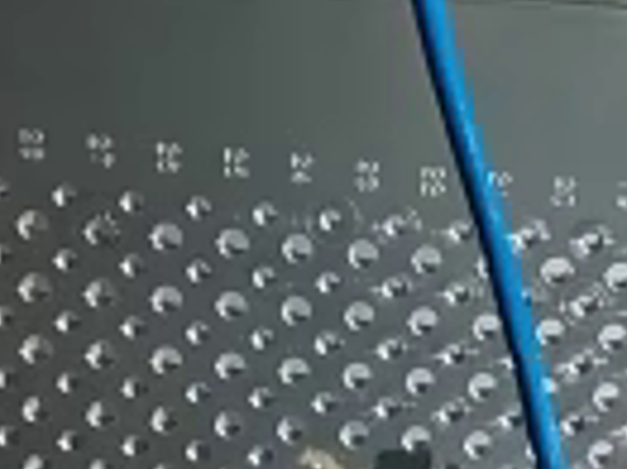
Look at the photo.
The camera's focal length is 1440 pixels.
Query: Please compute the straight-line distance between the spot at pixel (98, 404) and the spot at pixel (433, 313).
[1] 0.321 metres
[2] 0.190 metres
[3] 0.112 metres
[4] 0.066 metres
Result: 3
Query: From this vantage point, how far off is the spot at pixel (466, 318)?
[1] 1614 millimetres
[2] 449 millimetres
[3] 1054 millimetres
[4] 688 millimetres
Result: 2
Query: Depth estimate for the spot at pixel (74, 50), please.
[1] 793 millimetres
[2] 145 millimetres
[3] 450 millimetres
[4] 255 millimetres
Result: 3
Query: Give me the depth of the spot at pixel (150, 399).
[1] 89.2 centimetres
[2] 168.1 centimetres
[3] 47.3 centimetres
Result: 3
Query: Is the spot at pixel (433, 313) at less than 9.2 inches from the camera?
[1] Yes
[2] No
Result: 2
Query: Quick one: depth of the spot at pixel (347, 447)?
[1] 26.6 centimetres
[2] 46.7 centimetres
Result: 2
